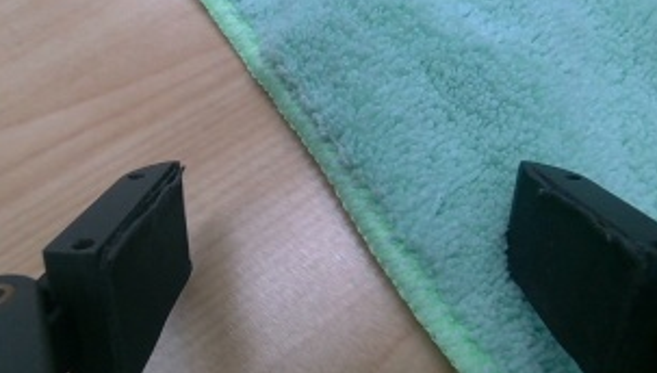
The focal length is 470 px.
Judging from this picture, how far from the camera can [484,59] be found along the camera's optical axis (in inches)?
4.77

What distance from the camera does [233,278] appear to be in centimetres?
10.6

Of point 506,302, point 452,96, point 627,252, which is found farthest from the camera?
point 452,96

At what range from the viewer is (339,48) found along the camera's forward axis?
12.3 centimetres

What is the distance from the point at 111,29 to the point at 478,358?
0.431 feet

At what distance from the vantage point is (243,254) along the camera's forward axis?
4.27 inches

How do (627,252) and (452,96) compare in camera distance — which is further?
(452,96)

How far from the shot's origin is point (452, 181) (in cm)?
10.3

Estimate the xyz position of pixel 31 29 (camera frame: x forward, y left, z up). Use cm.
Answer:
(14.0, 8.9, 4.7)

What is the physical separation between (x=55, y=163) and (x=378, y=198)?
8.5cm

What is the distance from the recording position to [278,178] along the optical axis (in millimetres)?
116

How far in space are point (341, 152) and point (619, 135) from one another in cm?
6.3

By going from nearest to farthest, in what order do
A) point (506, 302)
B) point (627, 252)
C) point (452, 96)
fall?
point (627, 252)
point (506, 302)
point (452, 96)

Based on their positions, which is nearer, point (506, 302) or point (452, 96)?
point (506, 302)

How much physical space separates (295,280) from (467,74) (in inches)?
2.59

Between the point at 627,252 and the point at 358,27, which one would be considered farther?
the point at 358,27

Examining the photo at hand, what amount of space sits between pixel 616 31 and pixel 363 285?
95 mm

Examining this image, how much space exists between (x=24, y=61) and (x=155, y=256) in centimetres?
9.4

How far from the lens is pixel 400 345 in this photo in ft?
0.324

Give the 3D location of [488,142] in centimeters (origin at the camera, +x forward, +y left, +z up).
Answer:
(10.8, -3.6, 1.0)

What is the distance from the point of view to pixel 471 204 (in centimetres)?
10.0

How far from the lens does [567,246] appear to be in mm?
80

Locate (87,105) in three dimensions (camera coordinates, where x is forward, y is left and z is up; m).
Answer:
(0.128, 0.066, 0.022)
